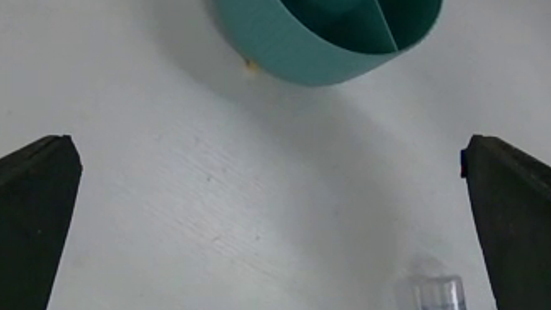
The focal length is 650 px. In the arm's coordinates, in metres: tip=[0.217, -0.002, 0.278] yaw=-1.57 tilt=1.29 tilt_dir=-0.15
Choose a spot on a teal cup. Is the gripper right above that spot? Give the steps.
Teal cup: pixel (318, 15)
Spot straight below the gripper: (80, 258)
Gap right in the picture ≈ 0.133 m
Gap up in the picture ≈ 0.160 m
Picture right, in the arm's axes = (cos(yaw), sin(yaw)) = (cos(-1.57), sin(-1.57)) = (0.001, -1.000)
Picture up, in the arm's axes = (-sin(yaw), cos(yaw)) = (1.000, 0.001)
Move = gap right · picture right + gap up · picture up = 0.133 · (0.001, -1.000) + 0.160 · (1.000, 0.001) = (0.160, -0.133) m
Goal = tip + move = (0.217, -0.002) + (0.160, -0.133) = (0.377, -0.135) m
Distance to move = √(0.160² + (-0.133)²) = 0.208 m
Lined up (within 0.02 m)? 0.208 ≥ 0.02, so no
